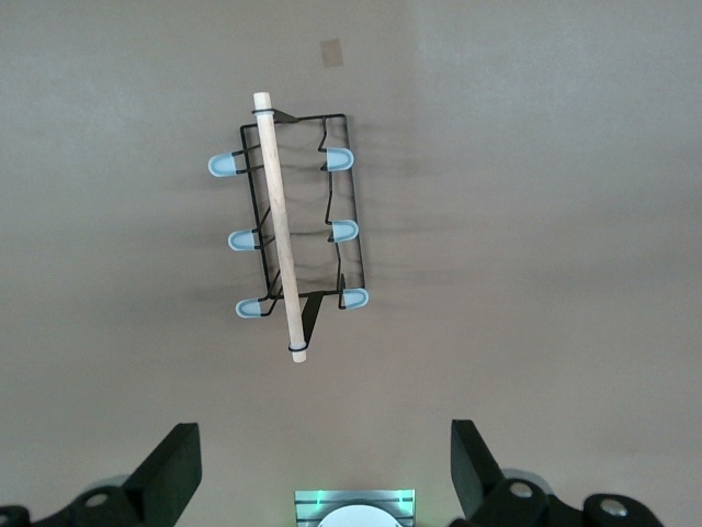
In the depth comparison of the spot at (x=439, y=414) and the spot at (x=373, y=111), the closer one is the spot at (x=373, y=111).
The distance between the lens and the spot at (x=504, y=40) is 0.49 m.
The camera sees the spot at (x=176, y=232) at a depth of 0.56 m.
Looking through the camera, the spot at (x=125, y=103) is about 0.52 m away.
